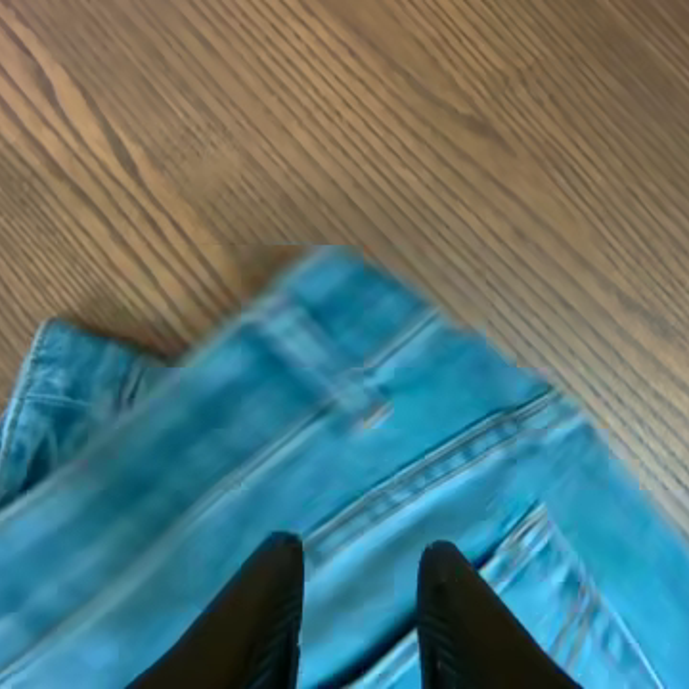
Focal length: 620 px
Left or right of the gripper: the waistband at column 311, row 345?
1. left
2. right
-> 1.
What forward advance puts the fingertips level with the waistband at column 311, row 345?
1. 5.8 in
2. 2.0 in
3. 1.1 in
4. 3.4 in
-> 1.
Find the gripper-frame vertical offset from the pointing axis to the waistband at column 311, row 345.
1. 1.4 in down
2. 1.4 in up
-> 1.
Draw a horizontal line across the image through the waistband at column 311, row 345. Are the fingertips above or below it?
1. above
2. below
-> 2.
